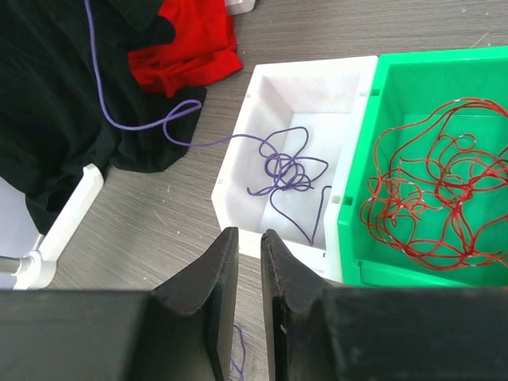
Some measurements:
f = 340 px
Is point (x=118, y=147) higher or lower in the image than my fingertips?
higher
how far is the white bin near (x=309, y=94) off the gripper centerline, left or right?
right: 0.06 m
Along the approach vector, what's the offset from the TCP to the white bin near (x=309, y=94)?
roughly 0.21 m
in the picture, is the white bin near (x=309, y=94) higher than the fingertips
yes
